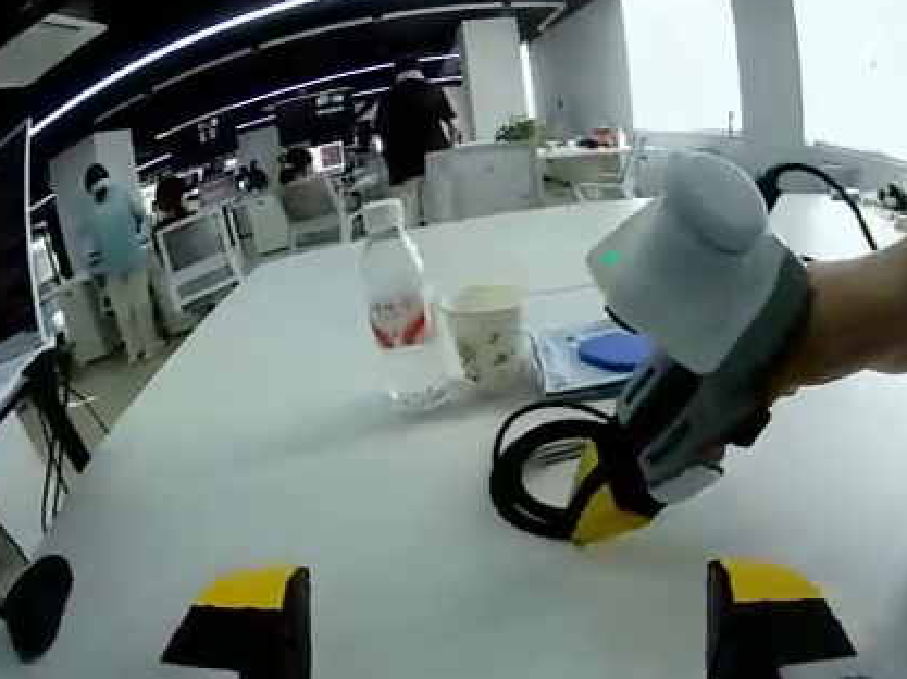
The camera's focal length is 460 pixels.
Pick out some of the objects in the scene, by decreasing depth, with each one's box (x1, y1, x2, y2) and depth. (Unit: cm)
green potted plant: [496, 118, 539, 144]; 364.8 cm
black computer monitor: [309, 141, 346, 174]; 317.4 cm
office chair: [278, 176, 352, 252]; 262.6 cm
office chair: [154, 207, 244, 311]; 233.8 cm
office chair: [424, 141, 544, 222]; 170.6 cm
blue oval object: [576, 331, 650, 372]; 42.4 cm
paper cup: [442, 283, 526, 394]; 36.4 cm
clear plastic bottle: [361, 198, 448, 411]; 34.8 cm

